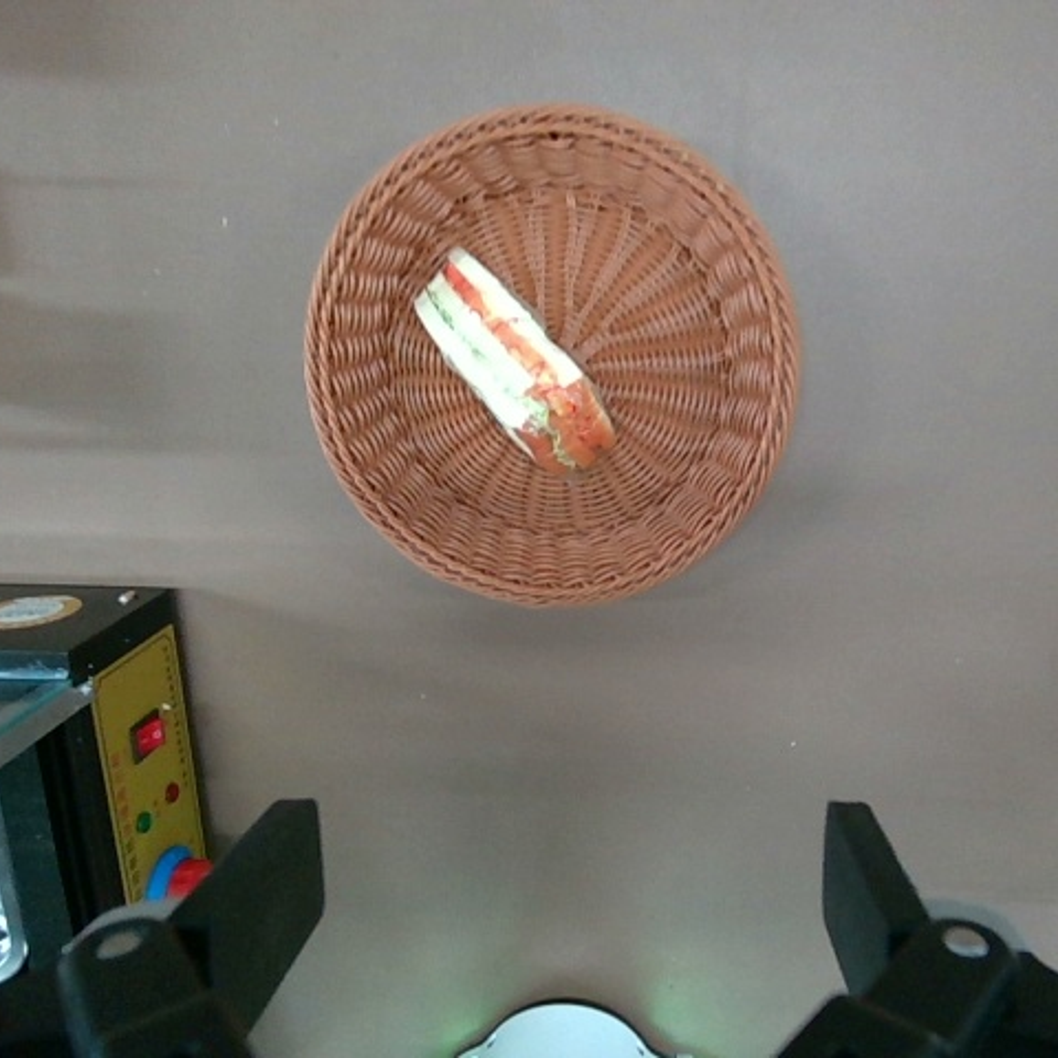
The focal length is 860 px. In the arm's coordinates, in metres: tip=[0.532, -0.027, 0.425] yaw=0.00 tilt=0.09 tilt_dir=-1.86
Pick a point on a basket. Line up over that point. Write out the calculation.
Basket: pixel (684, 472)
Going straight down, the gripper lands at: (635, 463)
Offset right in the image ≈ 0.032 m
Offset up in the image ≈ -0.006 m
Image right, in the arm's axes = (cos(yaw), sin(yaw)) = (cos(0.00), sin(0.00)) = (1.000, 0.000)
Image up, in the arm's axes = (-sin(yaw), cos(yaw)) = (0.000, 1.000)
Move = offset right · image right + offset up · image up = 0.032 · (1.000, 0.000) + (-0.006) · (0.000, 1.000) = (0.032, -0.006) m
Goal = tip + move = (0.532, -0.027) + (0.032, -0.006) = (0.564, -0.033) m
Length of the move = √(0.032² + (-0.006)²) = 0.033 m
Lined up before the move (within 0.02 m)? 0.033 ≥ 0.02, so no
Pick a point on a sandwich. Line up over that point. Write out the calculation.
Sandwich: pixel (510, 355)
Going straight down, the gripper lands at: (635, 463)
Offset right in the image ≈ -0.063 m
Offset up in the image ≈ 0.074 m
Image right, in the arm's axes = (cos(yaw), sin(yaw)) = (cos(0.00), sin(0.00)) = (1.000, 0.000)
Image up, in the arm's axes = (-sin(yaw), cos(yaw)) = (0.000, 1.000)
Move = offset right · image right + offset up · image up = -0.063 · (1.000, 0.000) + 0.074 · (0.000, 1.000) = (-0.063, 0.074) m
Goal = tip + move = (0.532, -0.027) + (-0.063, 0.074) = (0.469, 0.047) m
Length of the move = √((-0.063)² + 0.074²) = 0.097 m
Lined up before the move (within 0.02 m)? 0.097 ≥ 0.02, so no
